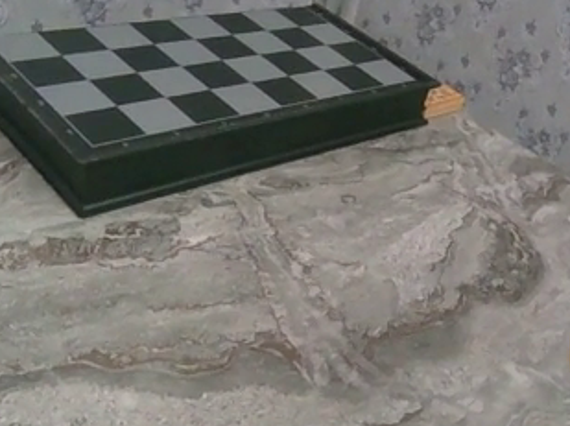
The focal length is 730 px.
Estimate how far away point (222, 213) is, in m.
0.514
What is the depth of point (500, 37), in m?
0.775
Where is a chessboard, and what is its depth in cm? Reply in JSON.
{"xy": [130, 113], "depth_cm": 50.6}
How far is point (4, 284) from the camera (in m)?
0.414
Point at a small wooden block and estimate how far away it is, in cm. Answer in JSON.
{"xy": [445, 100], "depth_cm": 71.6}
